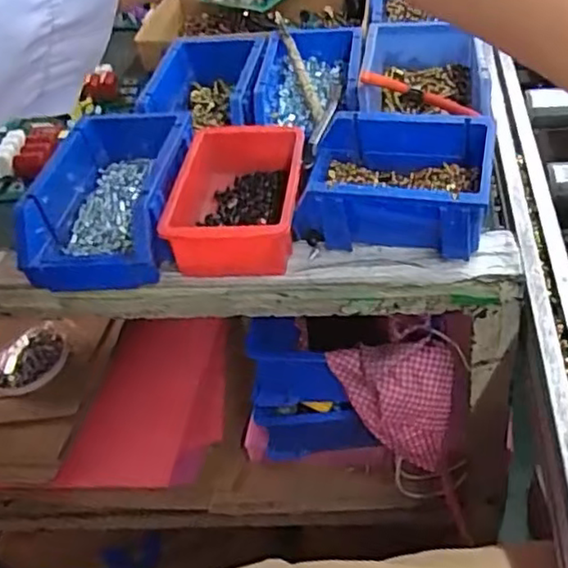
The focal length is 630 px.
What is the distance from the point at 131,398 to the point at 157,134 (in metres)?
0.409

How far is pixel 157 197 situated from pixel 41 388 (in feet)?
1.753

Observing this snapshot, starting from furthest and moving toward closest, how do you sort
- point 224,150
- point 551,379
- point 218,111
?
point 218,111 → point 224,150 → point 551,379

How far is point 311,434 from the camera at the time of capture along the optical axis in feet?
2.459

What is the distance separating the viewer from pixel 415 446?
0.666m

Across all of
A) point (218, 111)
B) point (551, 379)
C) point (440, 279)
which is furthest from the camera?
point (218, 111)

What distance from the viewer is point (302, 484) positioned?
802mm

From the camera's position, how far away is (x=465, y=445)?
75.2 cm

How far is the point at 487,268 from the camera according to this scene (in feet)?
1.578

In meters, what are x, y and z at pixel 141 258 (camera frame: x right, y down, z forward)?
(-0.102, -0.021, 0.494)

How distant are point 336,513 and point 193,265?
0.405 metres

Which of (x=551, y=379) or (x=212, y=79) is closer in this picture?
(x=551, y=379)

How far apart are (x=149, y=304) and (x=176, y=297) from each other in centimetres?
2.5

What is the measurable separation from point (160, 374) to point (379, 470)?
320mm

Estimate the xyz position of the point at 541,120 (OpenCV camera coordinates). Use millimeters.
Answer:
(318, -201, 725)

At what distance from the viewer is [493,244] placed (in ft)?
1.642

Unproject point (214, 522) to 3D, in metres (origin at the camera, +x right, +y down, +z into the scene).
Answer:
(-0.074, 0.274, 0.818)

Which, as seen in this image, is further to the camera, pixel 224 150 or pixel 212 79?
pixel 212 79

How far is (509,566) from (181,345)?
0.563 metres

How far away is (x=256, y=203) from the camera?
0.569 m

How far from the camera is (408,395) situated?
0.643 m

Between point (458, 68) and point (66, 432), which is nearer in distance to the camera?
point (458, 68)

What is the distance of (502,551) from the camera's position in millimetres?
482
